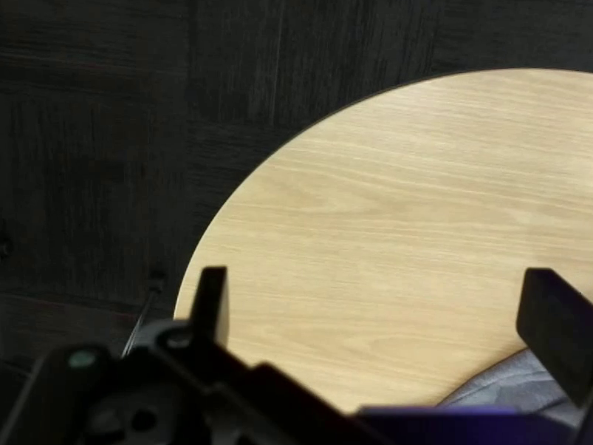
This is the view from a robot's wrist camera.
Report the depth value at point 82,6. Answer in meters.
about 1.46 metres
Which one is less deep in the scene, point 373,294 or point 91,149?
point 373,294
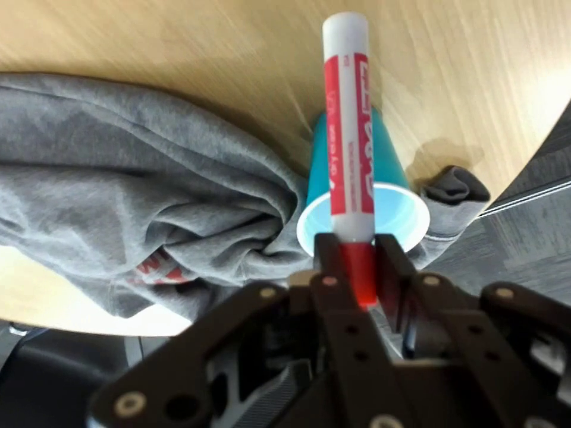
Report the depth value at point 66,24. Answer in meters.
about 0.32 metres
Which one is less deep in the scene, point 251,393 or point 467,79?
point 251,393
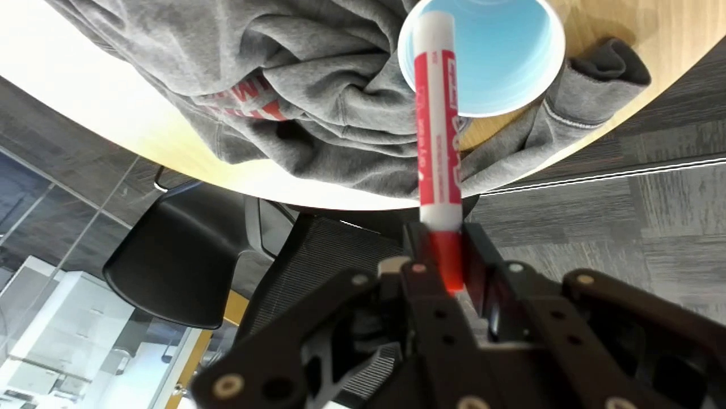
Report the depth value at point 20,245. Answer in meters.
about 3.66 metres
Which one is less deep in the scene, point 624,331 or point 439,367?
point 439,367
